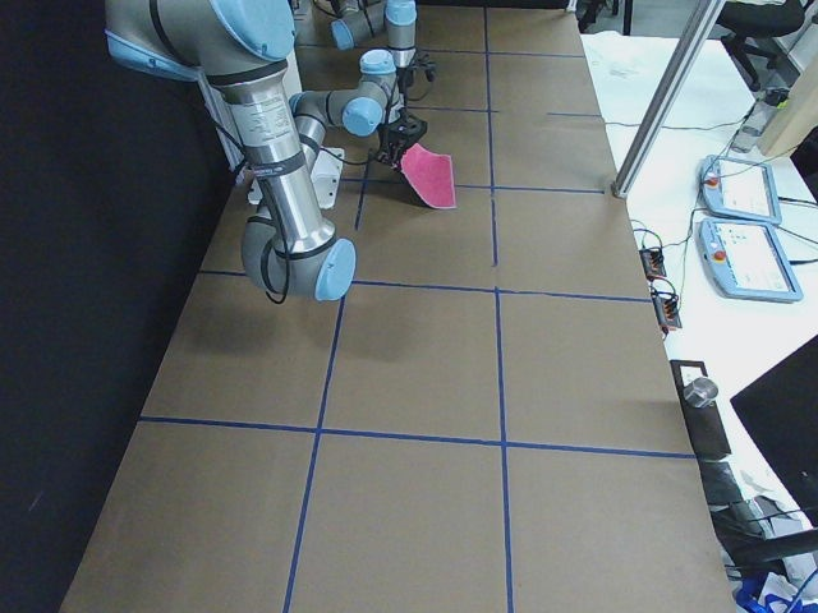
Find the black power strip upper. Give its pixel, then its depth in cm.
(652, 258), 138.1 cm
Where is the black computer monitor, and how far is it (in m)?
(777, 410), 0.889 m
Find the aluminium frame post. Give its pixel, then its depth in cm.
(653, 128), 123.3 cm
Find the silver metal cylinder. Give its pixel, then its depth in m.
(699, 392), 1.081 m
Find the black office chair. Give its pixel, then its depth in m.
(757, 56), 3.440 m
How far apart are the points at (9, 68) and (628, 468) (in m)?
1.295
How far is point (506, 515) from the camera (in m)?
0.928
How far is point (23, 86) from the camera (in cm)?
74.5
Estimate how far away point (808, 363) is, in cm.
80.7
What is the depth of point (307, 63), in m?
1.868
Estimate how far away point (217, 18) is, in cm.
58.0
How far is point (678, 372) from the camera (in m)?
1.131
